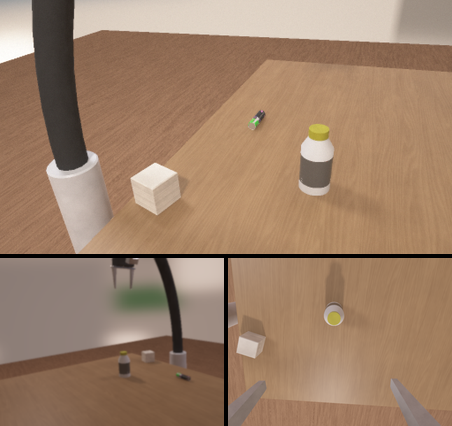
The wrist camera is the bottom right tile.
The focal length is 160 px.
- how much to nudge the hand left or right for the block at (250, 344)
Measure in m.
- 0.237 meters left to line up with the block at (250, 344).
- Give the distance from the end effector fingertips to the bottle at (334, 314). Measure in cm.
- My estimate: 26.6 centimeters.
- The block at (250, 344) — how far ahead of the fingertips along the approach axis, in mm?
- I'd say 316 millimeters.
